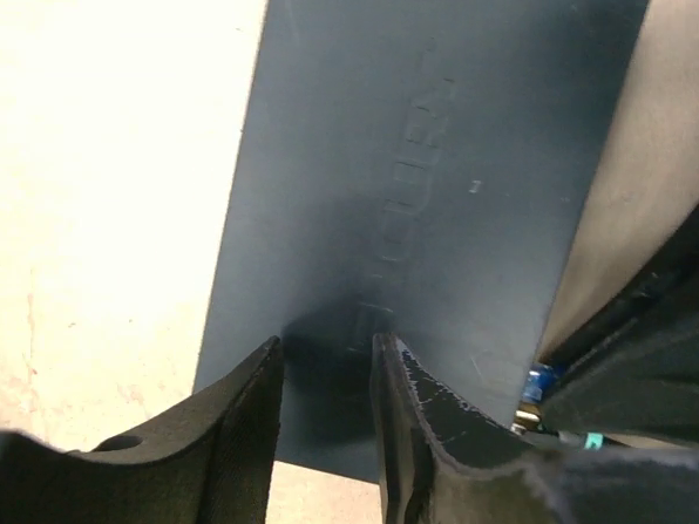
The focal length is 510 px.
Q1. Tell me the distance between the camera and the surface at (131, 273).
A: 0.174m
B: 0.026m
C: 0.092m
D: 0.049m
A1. A

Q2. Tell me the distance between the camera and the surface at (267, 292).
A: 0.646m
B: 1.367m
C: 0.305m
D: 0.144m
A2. D

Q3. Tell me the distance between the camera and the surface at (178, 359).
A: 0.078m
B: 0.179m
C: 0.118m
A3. B

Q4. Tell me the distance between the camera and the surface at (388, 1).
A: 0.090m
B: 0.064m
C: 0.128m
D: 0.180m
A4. C

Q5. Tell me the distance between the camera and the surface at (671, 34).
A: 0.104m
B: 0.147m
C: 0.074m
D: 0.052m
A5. B

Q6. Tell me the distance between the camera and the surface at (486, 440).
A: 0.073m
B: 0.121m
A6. A

